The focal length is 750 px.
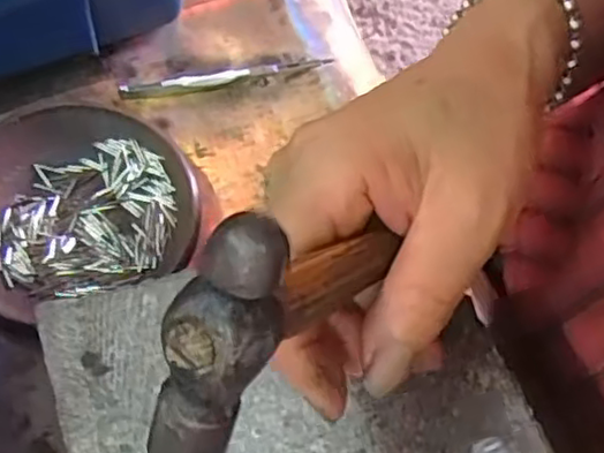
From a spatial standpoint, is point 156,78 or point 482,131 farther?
point 156,78

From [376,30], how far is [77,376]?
95.9 cm

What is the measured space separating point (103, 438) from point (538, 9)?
0.20 meters

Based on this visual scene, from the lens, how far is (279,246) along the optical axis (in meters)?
0.15

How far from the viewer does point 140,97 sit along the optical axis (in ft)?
1.23

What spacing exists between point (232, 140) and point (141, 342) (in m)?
0.14

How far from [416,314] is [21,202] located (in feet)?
0.69

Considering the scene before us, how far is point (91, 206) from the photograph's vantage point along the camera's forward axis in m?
0.34

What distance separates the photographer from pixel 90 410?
0.25m

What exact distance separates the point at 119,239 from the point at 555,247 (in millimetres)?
182

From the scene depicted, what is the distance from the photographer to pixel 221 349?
0.488ft

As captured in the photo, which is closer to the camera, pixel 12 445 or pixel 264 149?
pixel 12 445

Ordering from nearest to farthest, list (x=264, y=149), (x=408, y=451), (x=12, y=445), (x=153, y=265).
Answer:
(x=408, y=451), (x=12, y=445), (x=153, y=265), (x=264, y=149)

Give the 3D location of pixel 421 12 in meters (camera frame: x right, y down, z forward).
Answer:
(0.178, -0.323, 1.139)

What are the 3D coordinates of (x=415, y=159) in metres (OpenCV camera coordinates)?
(0.031, -0.018, 0.207)

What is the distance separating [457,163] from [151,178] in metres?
0.17

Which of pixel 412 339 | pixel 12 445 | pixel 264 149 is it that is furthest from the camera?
pixel 264 149

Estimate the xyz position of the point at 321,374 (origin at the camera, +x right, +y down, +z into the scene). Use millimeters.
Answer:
(5, 39, 200)

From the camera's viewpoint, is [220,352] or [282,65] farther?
[282,65]

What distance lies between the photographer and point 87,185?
345 millimetres

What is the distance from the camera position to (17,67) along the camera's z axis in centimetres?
36.4

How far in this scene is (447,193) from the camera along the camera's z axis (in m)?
0.21

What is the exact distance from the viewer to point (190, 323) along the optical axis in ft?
0.50
